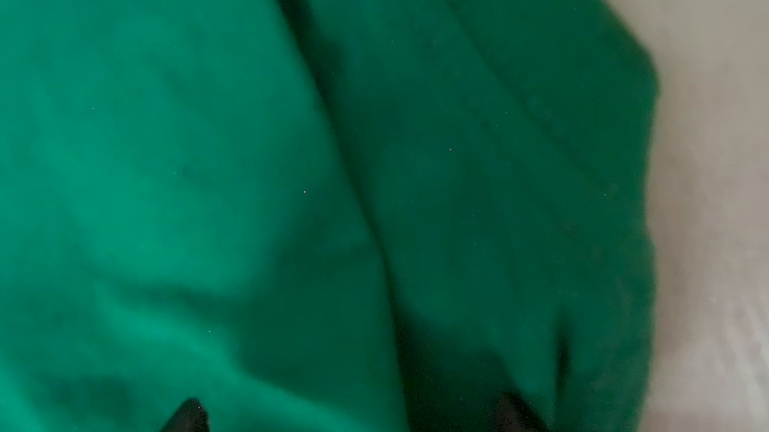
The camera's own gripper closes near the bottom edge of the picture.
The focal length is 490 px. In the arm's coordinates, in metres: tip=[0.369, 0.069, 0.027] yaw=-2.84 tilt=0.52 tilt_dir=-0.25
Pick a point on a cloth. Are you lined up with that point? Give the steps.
Cloth: pixel (160, 79)
Where the gripper would land: (362, 400)
Offset right in the picture ~ -0.044 m
Offset up in the picture ~ 0.060 m
Picture right, in the arm's axes = (cos(yaw), sin(yaw)) = (cos(-2.84), sin(-2.84)) = (-0.955, -0.297)
Picture up, in the arm's axes = (-sin(yaw), cos(yaw)) = (0.297, -0.955)
Move = offset right * picture right + offset up * picture up = -0.044 * (-0.955, -0.297) + 0.060 * (0.297, -0.955) = (0.060, -0.044) m
New position = tip + move = (0.369, 0.069) + (0.060, -0.044) = (0.429, 0.025) m
Length of the move = sqrt(0.060**2 + (-0.044)**2) = 0.074 m
Lined up (within 0.02 m)? 0.074 >= 0.02, so no
